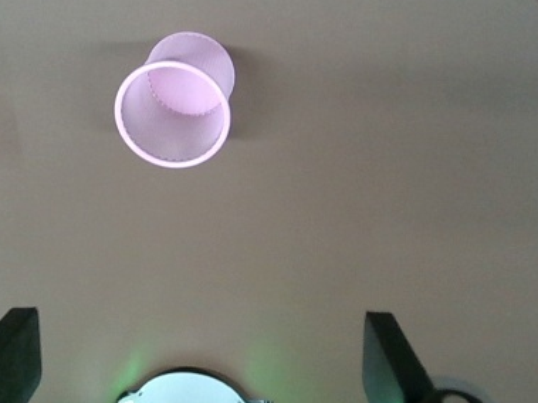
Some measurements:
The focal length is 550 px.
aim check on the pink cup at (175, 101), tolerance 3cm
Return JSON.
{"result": false}
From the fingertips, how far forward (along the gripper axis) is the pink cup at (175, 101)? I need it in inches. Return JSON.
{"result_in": 14.1}
